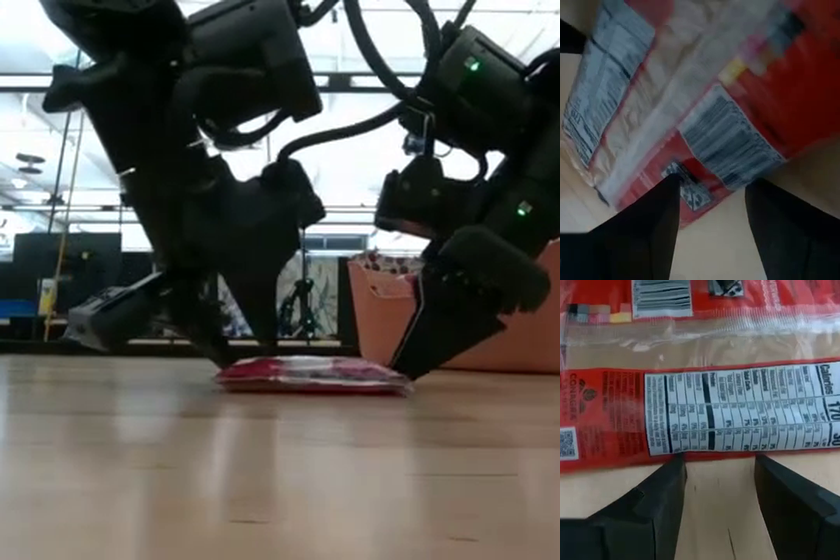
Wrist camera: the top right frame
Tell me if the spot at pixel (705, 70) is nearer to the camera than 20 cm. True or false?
true
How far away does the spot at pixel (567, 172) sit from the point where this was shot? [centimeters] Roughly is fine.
21 cm
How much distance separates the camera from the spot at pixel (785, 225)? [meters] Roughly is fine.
0.07 m
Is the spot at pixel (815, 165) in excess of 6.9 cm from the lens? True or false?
true
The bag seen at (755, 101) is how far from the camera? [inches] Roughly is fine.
3 in
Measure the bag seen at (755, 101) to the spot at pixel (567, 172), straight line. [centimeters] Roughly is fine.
18 cm
